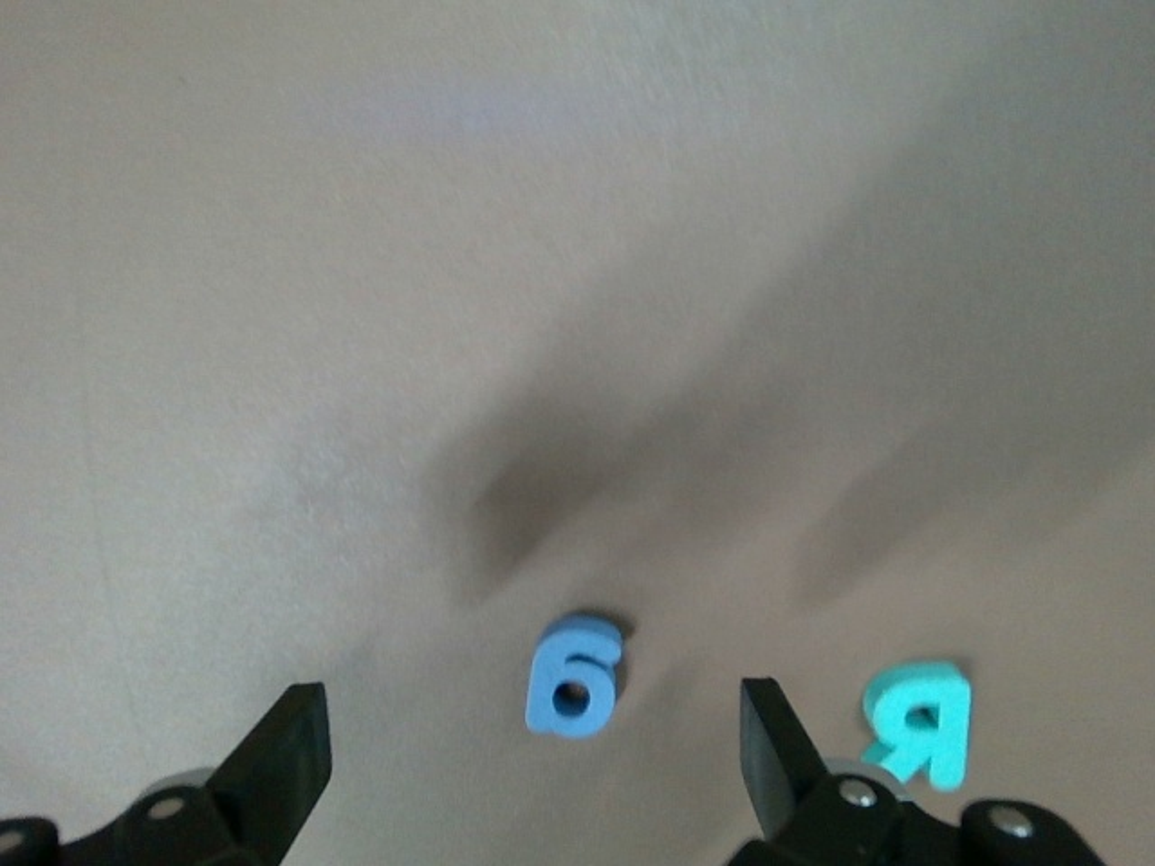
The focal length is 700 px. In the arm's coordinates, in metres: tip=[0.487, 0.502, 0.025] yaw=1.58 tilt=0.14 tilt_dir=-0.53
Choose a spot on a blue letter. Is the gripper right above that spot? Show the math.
Blue letter: pixel (571, 699)
Spot straight below the gripper: (545, 642)
Gap right in the picture ≈ 0.006 m
Gap up in the picture ≈ -0.021 m
Picture right, in the arm's axes = (cos(yaw), sin(yaw)) = (cos(1.58), sin(1.58)) = (-0.009, 1.000)
Picture up, in the arm's axes = (-sin(yaw), cos(yaw)) = (-1.000, -0.009)
Move = gap right × picture right + gap up × picture up = 0.006 × (-0.009, 1.000) + (-0.021) × (-1.000, -0.009) = (0.021, 0.006) m
Target = tip + move = (0.487, 0.502) + (0.021, 0.006) = (0.508, 0.508) m
Length of the move = √(0.021² + 0.006²) = 0.022 m
Lined up (within 0.02 m)? 0.022 ≥ 0.02, so no
